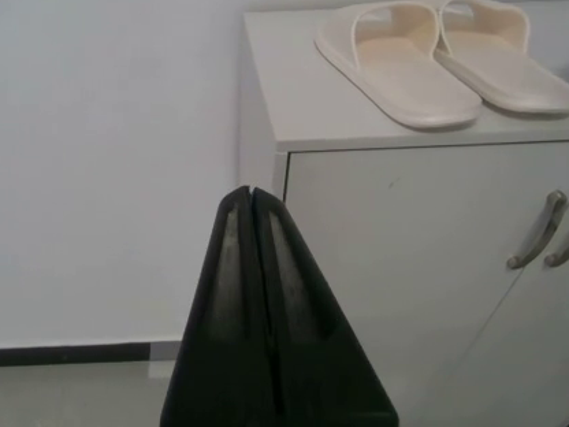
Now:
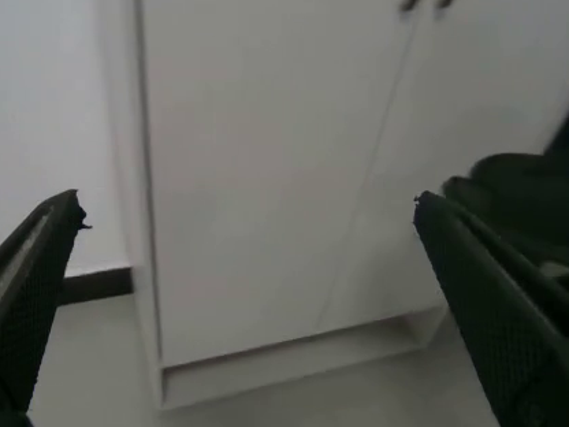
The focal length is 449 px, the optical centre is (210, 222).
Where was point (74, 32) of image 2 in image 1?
[221, 184]
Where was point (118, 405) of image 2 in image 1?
out of view
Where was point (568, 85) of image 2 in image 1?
out of view
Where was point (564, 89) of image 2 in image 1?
out of view
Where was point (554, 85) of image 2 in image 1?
out of view
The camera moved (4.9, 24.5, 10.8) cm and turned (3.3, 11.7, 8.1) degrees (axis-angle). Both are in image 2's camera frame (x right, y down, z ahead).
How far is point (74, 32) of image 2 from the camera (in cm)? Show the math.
In image 1: (221, 184)
Lens distortion: small
Corrected for the turn = (221, 184) rotated by (-3.3, -11.7, -8.1) degrees = (125, 215)
Disparity in y = 215 − 32 = 183 px
Pixels from centre = 215 − 222 = -7 px
Depth = (focal length × move down − pixels from centre × move ahead) ÷ disparity = (449 × 24.5 − (-7) × 10.8) ÷ 183 = (11000.5 − (-75.6)) ÷ 183 = 11076.1 ÷ 183 = 60.5 cm
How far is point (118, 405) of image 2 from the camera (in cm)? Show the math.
In image 1: out of view, so can't triangulate
Depth by eye ≈ 74.6 cm
